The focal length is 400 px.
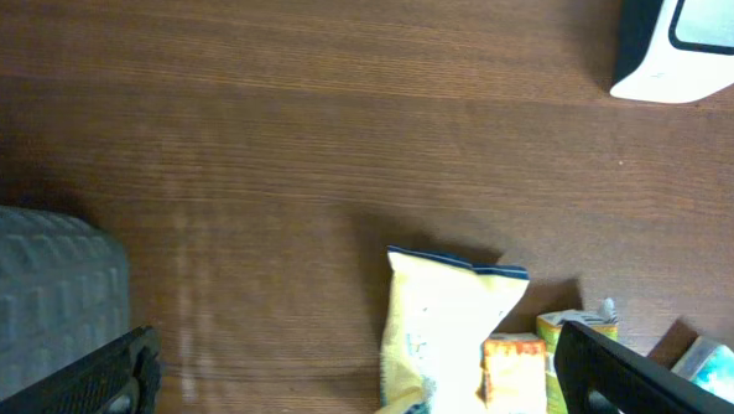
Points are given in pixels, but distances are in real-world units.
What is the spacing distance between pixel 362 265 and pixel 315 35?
0.720ft

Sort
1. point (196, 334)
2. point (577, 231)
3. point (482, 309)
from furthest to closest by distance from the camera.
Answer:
point (577, 231) → point (196, 334) → point (482, 309)

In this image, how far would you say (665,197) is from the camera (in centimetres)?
39.7

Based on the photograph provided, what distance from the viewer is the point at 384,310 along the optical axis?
14.78 inches

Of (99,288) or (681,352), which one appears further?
(681,352)

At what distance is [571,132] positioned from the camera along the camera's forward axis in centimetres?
39.1

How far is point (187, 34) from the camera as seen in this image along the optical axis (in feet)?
1.197

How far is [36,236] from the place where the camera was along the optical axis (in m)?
0.233

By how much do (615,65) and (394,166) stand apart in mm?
242

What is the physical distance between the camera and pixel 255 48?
36.9cm

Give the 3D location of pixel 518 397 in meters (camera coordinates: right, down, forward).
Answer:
(0.133, 0.168, 0.355)

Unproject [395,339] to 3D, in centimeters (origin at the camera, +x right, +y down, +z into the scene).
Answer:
(2.4, 11.2, 34.3)

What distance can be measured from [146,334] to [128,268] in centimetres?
31.4

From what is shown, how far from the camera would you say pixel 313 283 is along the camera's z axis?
37.1 cm

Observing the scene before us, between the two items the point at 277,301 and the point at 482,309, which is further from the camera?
the point at 277,301

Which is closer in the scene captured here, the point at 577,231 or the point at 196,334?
the point at 196,334

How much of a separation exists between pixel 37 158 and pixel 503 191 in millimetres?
428

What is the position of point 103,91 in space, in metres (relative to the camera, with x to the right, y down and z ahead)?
(-0.240, -0.105, 0.359)

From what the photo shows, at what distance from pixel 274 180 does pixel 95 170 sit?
0.526 feet

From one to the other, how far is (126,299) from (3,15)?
27.8cm

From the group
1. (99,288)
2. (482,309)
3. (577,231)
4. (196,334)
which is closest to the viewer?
(99,288)

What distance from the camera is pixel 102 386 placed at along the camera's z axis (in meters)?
0.073

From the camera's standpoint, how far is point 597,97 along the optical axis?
39.3 cm
